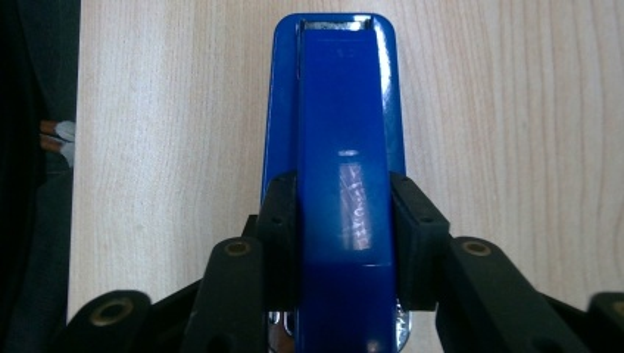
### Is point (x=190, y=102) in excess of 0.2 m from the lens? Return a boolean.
false

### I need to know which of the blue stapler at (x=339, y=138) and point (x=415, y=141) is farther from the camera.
point (x=415, y=141)

